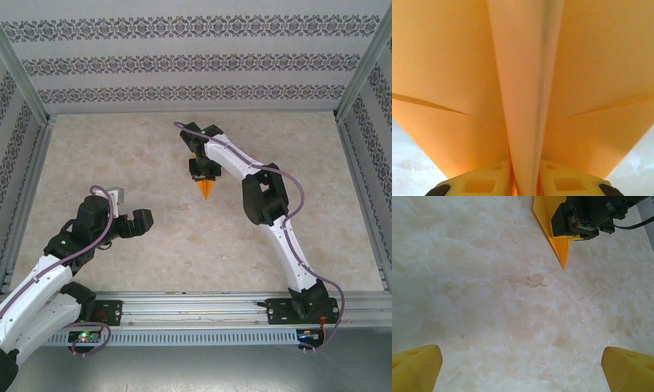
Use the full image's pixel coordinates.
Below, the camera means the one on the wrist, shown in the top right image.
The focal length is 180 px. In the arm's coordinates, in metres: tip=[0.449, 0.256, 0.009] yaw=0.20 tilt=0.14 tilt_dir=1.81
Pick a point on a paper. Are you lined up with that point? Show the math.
Paper: at (524, 80)
Spot straight below the gripper: (525, 166)
Offset right in the picture ~ 0.000 m
Offset up in the picture ~ 0.049 m
Picture right, in the arm's axes = (cos(yaw), sin(yaw)) = (cos(0.20), sin(0.20)) = (0.980, 0.199)
Picture up, in the arm's axes = (-sin(yaw), cos(yaw)) = (-0.199, 0.980)
Move = offset right * picture right + offset up * picture up = 0.000 * (0.980, 0.199) + 0.049 * (-0.199, 0.980) = (-0.010, 0.048) m
Target = tip + move = (0.449, 0.256) + (-0.010, 0.048) = (0.439, 0.304) m
Length of the move = sqrt((-0.010)**2 + 0.048**2) = 0.049 m
Lined up (within 0.02 m)? 0.049 >= 0.02, so no
